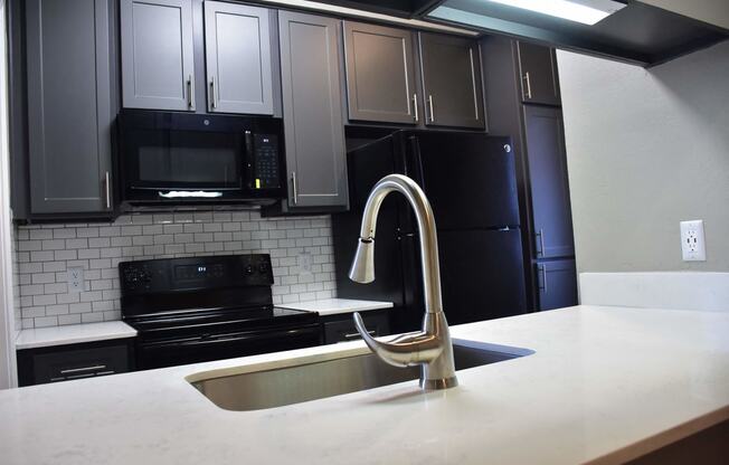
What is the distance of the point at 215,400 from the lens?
45.1 inches

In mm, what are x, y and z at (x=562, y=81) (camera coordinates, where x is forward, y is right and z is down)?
(1952, 710, -542)

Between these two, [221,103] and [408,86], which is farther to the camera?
[408,86]

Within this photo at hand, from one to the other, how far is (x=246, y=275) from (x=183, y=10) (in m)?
1.34

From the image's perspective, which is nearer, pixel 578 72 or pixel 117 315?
pixel 578 72

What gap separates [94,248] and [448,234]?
5.73 ft

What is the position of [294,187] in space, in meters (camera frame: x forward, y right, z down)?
(2.79, -0.36, -0.23)

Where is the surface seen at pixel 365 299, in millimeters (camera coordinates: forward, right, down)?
(2973, 3, 363)

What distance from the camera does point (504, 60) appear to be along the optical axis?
3.28 meters

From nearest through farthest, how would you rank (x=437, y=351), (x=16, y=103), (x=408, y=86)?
1. (x=437, y=351)
2. (x=16, y=103)
3. (x=408, y=86)

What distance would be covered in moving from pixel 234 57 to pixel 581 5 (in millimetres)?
1863

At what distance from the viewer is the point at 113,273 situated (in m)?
2.67

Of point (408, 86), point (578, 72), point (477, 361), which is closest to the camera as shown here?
point (477, 361)

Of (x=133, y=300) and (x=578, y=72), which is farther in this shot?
(x=133, y=300)

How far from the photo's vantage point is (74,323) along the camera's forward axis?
8.45 feet

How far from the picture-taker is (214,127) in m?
2.57

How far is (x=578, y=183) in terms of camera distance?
191cm

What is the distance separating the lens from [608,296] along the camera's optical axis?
176 centimetres

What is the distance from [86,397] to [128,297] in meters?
1.79

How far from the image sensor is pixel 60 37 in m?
2.37

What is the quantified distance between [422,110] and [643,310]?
190cm

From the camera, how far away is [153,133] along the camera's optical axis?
2.44 metres

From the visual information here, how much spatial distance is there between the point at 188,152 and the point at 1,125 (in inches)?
29.2
